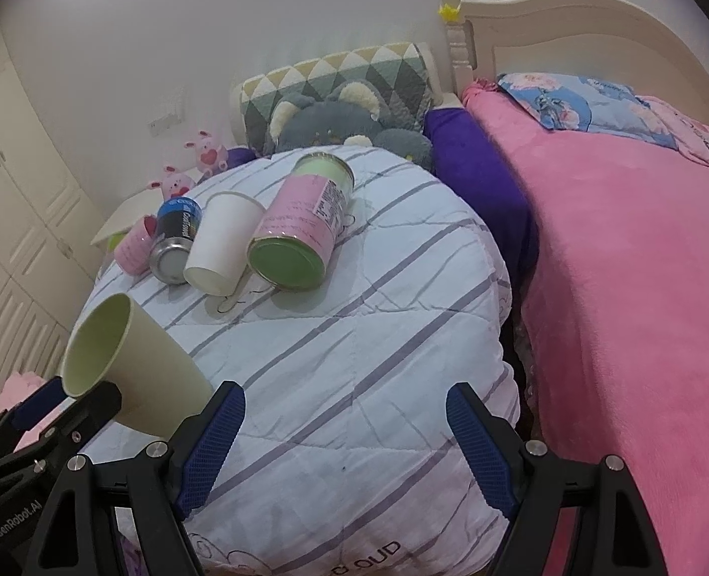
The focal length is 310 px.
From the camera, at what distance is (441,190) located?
1.034ft

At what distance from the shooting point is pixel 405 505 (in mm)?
149

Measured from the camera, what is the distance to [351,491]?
14.9 cm

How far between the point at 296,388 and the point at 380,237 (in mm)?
152

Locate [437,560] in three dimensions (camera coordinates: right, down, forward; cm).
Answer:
(6.0, 18.6, 14.6)

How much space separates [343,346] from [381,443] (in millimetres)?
73

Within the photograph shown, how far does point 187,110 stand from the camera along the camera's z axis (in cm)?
109.8

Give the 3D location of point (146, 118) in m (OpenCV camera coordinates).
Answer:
(-1.010, -0.860, 1.105)

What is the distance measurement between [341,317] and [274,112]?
93.2 centimetres

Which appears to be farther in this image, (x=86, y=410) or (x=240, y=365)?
(x=240, y=365)

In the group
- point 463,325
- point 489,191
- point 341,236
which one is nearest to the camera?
point 463,325

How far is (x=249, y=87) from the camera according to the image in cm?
93.9

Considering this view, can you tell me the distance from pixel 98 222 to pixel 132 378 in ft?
7.276

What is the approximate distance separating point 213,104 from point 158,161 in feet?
1.651

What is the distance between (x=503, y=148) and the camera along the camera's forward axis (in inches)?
25.48

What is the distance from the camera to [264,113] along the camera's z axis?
3.087ft

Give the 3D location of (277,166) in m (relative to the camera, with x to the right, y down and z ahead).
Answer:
(-0.118, -0.191, 0.448)

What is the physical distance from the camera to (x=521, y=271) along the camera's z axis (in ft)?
1.891

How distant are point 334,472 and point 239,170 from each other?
489 millimetres

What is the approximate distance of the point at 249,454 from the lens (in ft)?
0.566

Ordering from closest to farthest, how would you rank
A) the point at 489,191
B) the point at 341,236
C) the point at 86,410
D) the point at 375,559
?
the point at 86,410 < the point at 375,559 < the point at 341,236 < the point at 489,191

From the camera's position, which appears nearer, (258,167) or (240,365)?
(240,365)

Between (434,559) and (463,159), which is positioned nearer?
(434,559)
